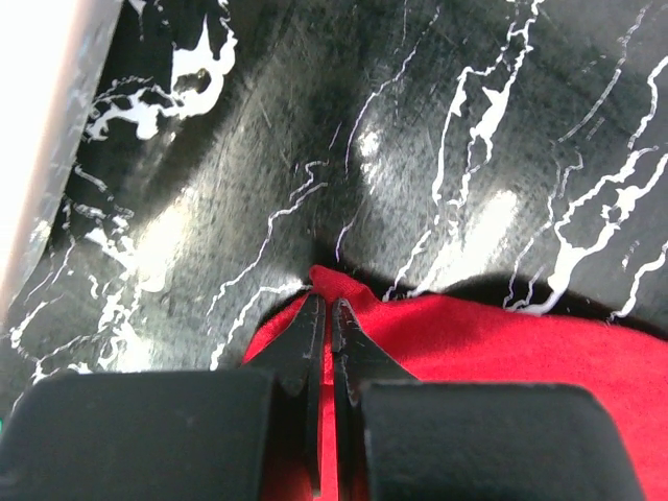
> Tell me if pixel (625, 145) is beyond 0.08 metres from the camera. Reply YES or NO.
YES
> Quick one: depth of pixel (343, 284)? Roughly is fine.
0.15 metres
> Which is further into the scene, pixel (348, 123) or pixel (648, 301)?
Pixel (648, 301)
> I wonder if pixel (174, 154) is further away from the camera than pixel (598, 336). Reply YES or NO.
NO
